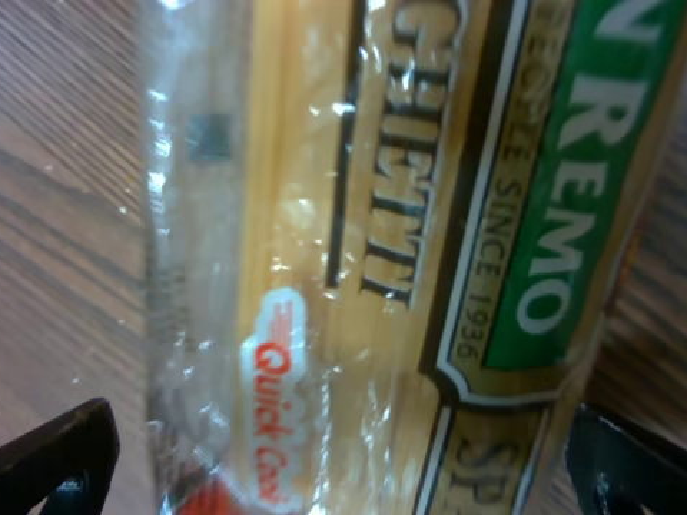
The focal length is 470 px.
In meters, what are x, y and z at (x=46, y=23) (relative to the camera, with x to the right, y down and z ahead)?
(-0.085, -0.067, 0.131)

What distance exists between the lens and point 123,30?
121mm

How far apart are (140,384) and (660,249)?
6.26 inches

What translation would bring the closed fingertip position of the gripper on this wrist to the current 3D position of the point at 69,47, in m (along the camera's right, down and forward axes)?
(-0.077, -0.094, 0.035)

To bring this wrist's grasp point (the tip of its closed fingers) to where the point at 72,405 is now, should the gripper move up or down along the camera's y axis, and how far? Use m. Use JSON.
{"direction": "down", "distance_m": 0.026}

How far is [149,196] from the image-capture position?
0.134 m

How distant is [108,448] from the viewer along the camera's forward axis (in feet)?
0.300

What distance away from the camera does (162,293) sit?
5.75 inches

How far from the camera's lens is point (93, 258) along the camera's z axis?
15.4cm

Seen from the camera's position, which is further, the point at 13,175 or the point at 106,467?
the point at 13,175

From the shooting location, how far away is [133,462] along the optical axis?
181mm

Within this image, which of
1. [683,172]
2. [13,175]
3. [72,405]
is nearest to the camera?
[683,172]

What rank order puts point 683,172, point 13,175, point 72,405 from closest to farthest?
point 683,172 → point 13,175 → point 72,405

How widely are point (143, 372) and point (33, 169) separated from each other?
0.255ft

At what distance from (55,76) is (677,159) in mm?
159

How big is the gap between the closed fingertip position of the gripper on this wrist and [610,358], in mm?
58

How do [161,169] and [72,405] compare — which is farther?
[72,405]

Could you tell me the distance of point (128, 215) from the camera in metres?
0.141

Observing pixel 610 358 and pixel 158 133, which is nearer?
pixel 610 358

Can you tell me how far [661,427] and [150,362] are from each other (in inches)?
5.74

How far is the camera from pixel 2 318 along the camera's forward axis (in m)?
0.188

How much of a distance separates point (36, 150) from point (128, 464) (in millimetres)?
122

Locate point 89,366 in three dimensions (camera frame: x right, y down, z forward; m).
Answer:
(-0.096, 0.041, 0.174)

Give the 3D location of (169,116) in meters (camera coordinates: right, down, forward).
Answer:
(-0.046, -0.037, 0.121)

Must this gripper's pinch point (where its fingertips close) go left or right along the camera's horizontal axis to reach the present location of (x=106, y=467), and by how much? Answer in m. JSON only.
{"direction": "left", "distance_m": 0.046}

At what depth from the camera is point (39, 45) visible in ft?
0.442

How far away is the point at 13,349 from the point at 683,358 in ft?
0.754
